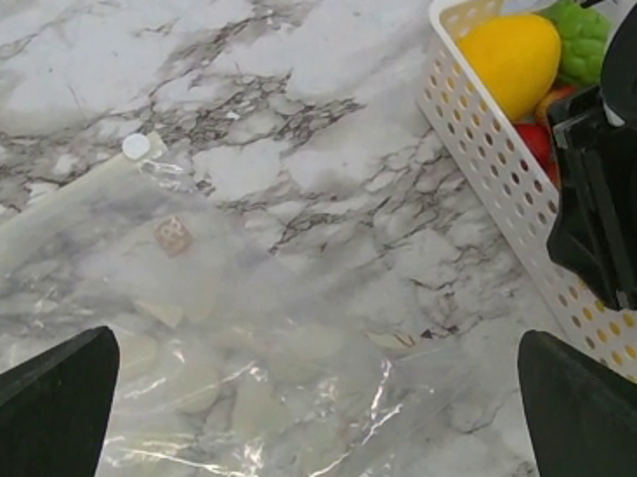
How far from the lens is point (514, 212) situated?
0.417 m

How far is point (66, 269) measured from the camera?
41.0 centimetres

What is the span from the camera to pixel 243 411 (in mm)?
385

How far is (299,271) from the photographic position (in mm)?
424

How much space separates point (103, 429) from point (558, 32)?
1.310 ft

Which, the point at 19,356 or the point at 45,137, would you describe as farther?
the point at 45,137

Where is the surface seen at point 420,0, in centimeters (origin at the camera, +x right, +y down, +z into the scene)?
(7.9, -18.3, 52.7)

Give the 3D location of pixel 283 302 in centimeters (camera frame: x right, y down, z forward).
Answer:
(-2.1, 3.9, 41.4)

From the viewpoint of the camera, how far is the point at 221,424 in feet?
1.250

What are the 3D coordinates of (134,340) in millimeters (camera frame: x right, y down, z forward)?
(-106, 59, 396)

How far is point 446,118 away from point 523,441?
0.211 m

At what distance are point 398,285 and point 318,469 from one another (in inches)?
4.82

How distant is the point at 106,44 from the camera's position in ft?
1.575

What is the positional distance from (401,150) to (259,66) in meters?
0.117

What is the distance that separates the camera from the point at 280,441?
380 mm

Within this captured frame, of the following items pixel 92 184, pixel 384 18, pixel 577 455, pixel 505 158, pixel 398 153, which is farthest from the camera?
pixel 384 18

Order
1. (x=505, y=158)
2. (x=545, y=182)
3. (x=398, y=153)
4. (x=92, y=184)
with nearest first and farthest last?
1. (x=545, y=182)
2. (x=505, y=158)
3. (x=92, y=184)
4. (x=398, y=153)

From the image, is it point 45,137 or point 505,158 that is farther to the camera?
point 45,137

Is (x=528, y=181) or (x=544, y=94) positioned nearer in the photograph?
(x=528, y=181)

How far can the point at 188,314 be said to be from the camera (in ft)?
1.330

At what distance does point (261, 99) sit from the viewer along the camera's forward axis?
47.4cm

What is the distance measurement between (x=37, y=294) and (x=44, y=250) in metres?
0.027

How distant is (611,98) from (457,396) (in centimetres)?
25.5
